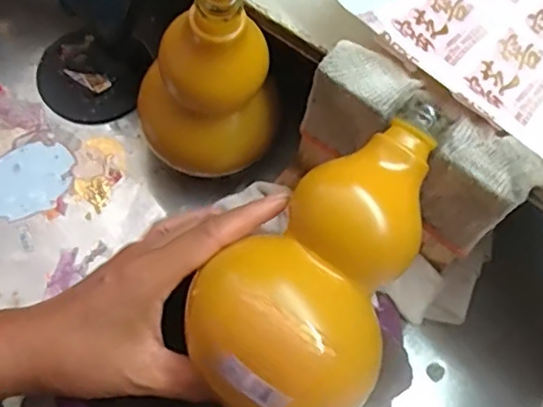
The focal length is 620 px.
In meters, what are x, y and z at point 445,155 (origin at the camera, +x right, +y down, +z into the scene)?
(0.090, -0.026, 0.320)

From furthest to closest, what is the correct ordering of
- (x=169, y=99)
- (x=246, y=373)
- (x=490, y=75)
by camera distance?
1. (x=169, y=99)
2. (x=490, y=75)
3. (x=246, y=373)

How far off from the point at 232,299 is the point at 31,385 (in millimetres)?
112

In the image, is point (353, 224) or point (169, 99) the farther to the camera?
point (169, 99)

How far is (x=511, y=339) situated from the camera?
1.516 ft

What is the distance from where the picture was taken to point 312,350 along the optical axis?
291mm

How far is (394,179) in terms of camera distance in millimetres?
321

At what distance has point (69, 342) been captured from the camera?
12.34 inches

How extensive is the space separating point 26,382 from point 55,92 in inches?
9.52

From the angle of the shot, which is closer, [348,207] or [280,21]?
[348,207]

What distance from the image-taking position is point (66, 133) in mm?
469

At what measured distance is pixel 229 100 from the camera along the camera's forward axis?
1.279 feet

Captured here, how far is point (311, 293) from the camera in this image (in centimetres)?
31.8

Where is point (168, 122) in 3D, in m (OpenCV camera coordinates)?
(-0.072, -0.058, 0.428)

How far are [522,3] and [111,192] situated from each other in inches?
12.40

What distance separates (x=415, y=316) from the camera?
1.360 feet

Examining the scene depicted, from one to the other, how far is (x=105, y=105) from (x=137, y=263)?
20.2cm

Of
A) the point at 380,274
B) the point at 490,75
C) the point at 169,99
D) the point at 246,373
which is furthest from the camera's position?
the point at 169,99

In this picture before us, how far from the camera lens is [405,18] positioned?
0.364m

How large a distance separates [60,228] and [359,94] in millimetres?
241

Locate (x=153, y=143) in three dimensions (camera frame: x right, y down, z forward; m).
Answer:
(-0.087, -0.045, 0.449)

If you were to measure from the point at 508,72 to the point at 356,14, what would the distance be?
0.101m

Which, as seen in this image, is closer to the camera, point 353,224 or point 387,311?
point 353,224
